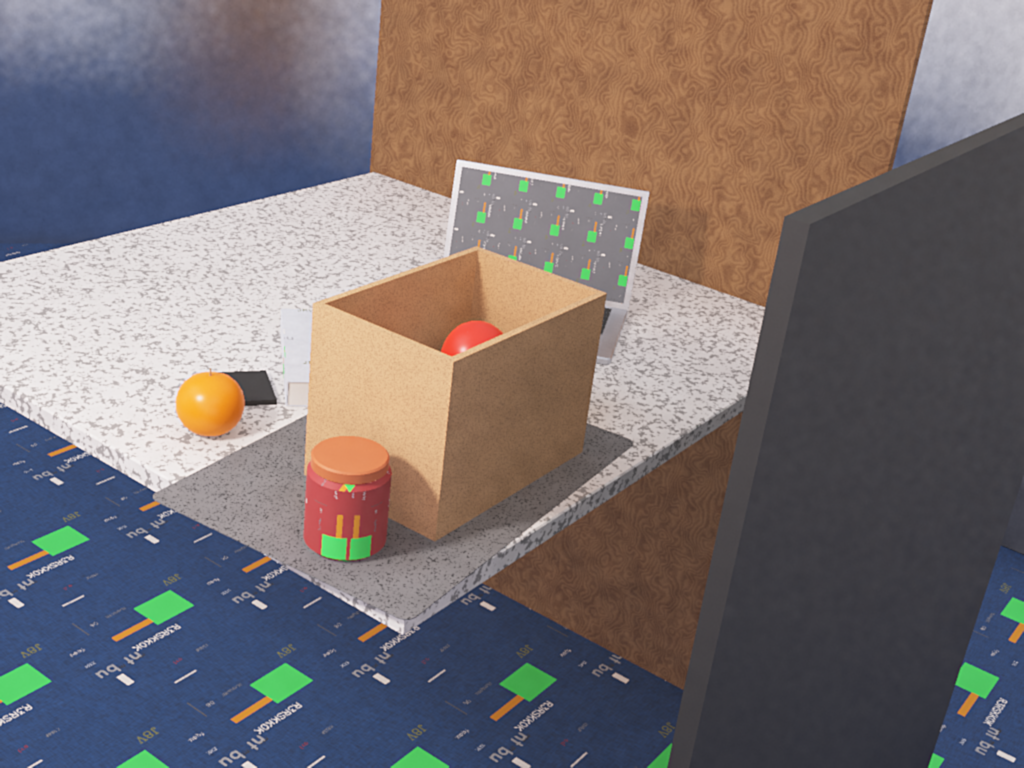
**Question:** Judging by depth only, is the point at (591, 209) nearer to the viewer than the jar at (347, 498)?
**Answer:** No

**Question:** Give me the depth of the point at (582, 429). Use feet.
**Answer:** 5.4

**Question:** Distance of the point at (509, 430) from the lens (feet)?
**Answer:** 4.9

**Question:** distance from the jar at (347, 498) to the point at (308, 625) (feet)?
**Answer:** 4.4

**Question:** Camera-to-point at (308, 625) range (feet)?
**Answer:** 8.6

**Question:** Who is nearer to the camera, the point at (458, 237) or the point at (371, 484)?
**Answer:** point at (371, 484)

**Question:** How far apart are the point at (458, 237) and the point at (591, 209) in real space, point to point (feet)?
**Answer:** 0.7

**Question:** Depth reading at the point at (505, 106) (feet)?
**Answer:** 7.9

